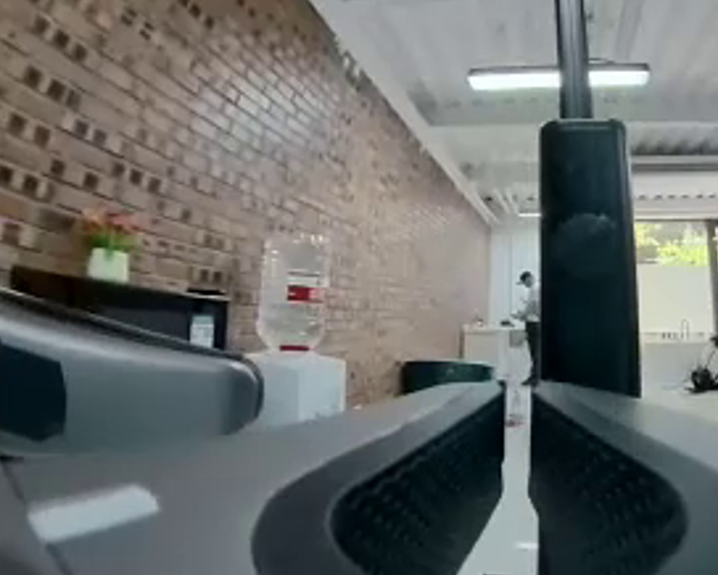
**What's the distance to point (x=236, y=133) from the camera position, in meters? Round it.**
~1.4 metres

**From the camera's point of view, is point (x=410, y=193) or point (x=613, y=19) farther away?**
point (x=410, y=193)

**What's the camera's distance to point (x=529, y=135), in meters? Round it.**
~3.2 metres

**Tell me how far it is between point (x=262, y=54) and point (x=421, y=336). Give it in meters. Round it.**
~2.2 metres

